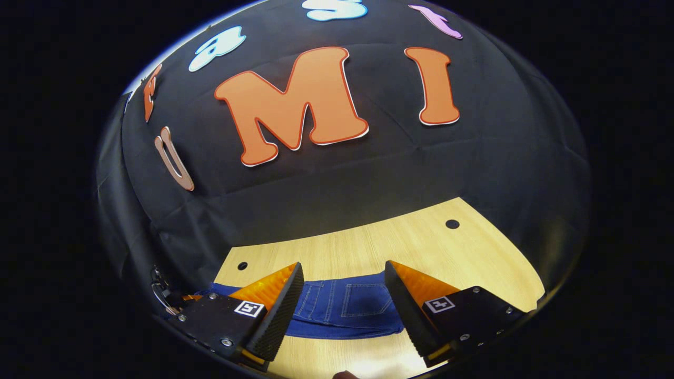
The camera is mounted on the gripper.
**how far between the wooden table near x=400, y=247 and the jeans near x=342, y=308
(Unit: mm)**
285

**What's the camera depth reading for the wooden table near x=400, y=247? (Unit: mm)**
502

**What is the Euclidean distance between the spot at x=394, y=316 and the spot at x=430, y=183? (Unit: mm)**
497

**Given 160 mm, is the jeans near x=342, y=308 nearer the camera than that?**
nope

